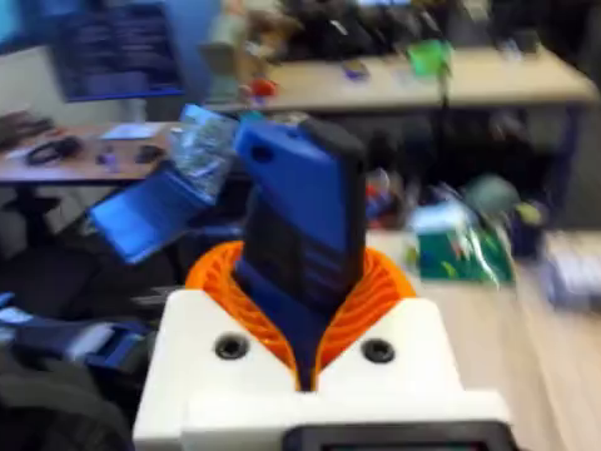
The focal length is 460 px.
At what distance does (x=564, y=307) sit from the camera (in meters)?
0.738

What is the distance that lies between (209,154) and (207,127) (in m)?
0.085

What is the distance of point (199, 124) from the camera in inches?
49.61

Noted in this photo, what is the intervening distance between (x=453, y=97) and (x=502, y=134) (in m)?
0.604

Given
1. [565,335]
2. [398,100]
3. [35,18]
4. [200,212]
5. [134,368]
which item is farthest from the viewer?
[35,18]

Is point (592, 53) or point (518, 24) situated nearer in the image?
point (592, 53)

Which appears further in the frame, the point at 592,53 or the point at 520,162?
the point at 592,53

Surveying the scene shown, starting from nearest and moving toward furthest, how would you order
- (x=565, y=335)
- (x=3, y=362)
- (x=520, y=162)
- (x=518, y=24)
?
(x=3, y=362) → (x=565, y=335) → (x=520, y=162) → (x=518, y=24)

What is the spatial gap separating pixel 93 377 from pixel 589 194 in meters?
2.980

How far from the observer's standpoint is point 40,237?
81.62 inches

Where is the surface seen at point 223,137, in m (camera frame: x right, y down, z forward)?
(-0.205, -0.236, 1.211)

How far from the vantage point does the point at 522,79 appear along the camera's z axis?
7.350ft

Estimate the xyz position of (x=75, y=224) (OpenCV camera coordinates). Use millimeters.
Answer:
(-1413, -5, 2849)

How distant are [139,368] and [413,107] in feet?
6.286

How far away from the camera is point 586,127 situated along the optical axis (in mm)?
3590

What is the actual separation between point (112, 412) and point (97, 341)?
79 mm

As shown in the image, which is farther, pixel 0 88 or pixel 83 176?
pixel 0 88

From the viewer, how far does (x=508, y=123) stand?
2689 mm

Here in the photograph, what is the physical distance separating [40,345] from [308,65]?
8.892 feet

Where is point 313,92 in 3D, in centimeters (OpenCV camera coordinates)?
(6.8, -70.1, 239.5)

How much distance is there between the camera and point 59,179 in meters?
1.671

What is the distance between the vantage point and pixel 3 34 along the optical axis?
7.952 feet

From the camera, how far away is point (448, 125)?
2668 millimetres
